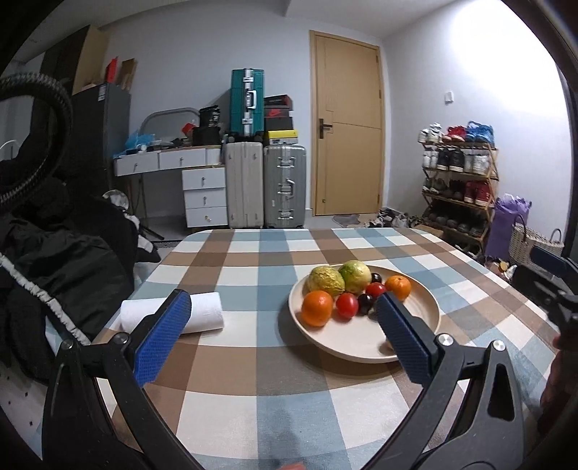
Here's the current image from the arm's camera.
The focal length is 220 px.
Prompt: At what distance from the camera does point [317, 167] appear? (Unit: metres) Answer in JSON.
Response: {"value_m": 2.585}

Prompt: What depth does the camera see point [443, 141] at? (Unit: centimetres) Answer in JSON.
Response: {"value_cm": 150.4}

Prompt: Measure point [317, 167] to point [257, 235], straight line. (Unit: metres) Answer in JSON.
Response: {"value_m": 2.139}

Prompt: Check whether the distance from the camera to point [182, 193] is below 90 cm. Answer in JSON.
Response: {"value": false}

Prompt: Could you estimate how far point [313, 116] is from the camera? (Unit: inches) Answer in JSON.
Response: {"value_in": 93.7}

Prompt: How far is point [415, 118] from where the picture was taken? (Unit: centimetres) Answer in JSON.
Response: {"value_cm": 212.6}

